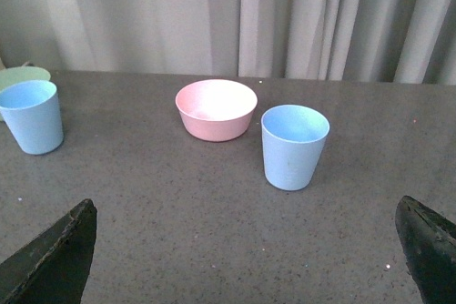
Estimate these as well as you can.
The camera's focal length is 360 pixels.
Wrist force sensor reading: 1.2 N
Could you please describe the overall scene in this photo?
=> Two light blue cups and a pink bowl stand on a dark grey, speckled surface, with part of a pale green item at the left edge. A pale, curtain-like backdrop hangs behind them. Dark gripper fingers show at the lower left and right edges.
Distance from the end of the fingers to the blue cup at [30, 115], please. Report lengths in m. Return JSON.
=> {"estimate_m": 0.437}
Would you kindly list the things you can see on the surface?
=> Two blue cups, a pink bowl and a partly hidden pale green item
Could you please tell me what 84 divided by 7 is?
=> 12
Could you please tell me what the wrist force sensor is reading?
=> The wrist force sensor is reading 1.2 N.
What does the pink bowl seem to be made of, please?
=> Probably plastic
